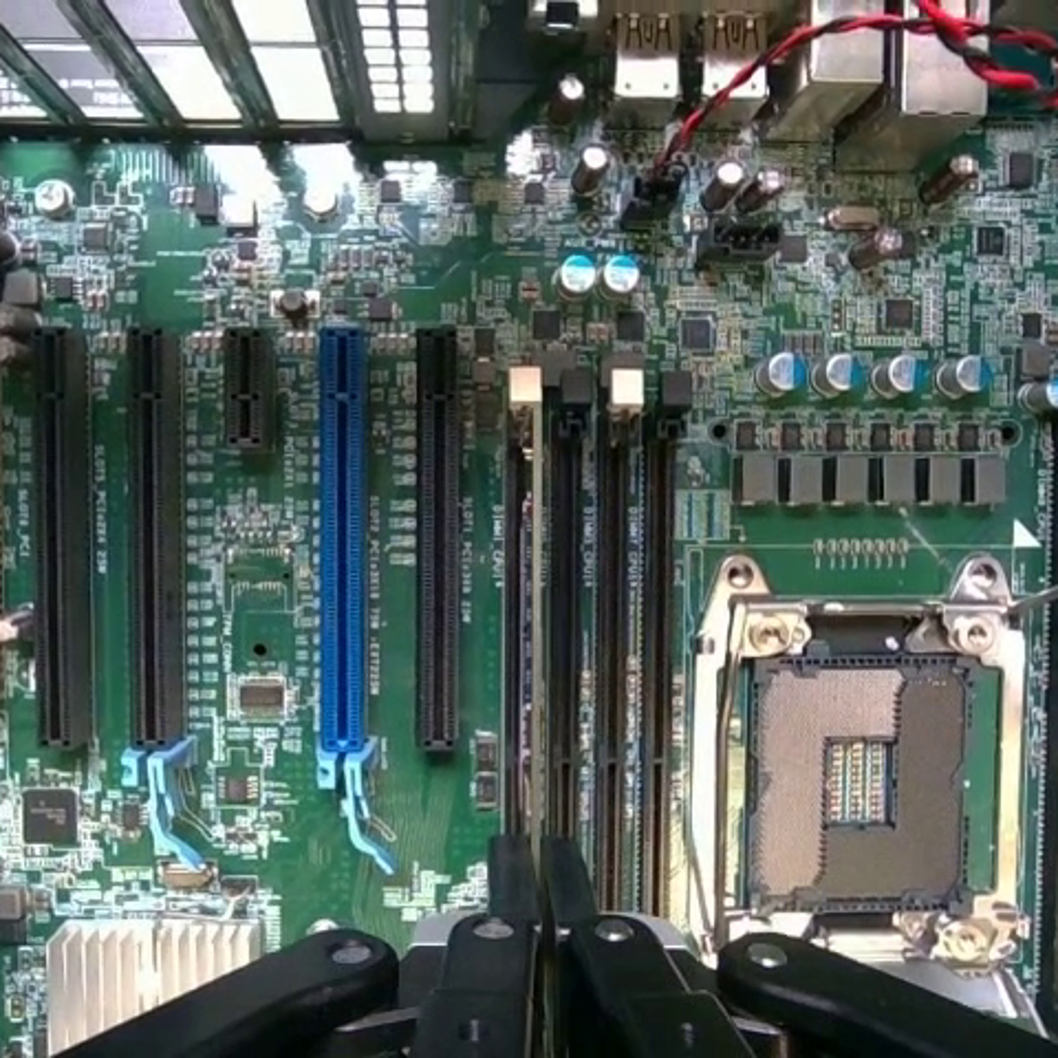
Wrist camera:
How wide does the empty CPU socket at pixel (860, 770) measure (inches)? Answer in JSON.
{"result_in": 1.9}
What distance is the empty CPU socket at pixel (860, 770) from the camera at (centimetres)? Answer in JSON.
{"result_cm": 19.7}
